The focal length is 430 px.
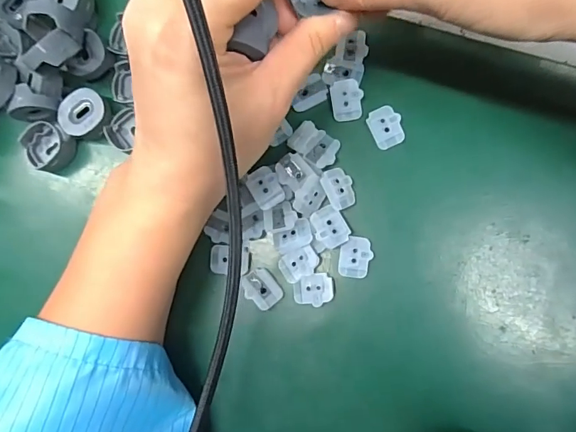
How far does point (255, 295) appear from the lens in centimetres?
23.4

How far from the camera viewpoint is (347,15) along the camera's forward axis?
0.18 metres

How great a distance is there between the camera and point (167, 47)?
151 mm

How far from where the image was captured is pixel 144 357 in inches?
7.93

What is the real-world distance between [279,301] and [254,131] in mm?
98

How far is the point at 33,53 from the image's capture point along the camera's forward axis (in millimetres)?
224

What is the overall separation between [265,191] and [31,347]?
0.413 ft

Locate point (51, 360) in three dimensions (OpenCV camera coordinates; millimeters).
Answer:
(-98, 60, 188)

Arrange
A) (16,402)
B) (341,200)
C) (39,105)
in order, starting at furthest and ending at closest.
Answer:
(39,105), (341,200), (16,402)

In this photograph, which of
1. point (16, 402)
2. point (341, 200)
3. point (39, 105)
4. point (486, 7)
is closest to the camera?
point (486, 7)

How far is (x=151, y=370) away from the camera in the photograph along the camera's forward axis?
0.20 m

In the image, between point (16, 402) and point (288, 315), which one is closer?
point (16, 402)

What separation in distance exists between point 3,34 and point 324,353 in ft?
0.86

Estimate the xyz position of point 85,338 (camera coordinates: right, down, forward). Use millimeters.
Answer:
(-85, 52, 190)

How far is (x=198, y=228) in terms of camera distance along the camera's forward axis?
0.672 feet

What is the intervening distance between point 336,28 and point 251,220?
10.6 cm

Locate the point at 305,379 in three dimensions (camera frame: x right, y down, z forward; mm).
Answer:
(10, 87, 232)

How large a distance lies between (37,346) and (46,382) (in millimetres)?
16

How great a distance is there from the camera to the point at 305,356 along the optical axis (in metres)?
0.23

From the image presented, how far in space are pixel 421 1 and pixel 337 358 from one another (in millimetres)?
176

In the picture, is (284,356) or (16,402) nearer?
(16,402)

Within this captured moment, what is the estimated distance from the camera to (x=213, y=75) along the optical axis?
149 millimetres

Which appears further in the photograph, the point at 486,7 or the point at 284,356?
the point at 284,356
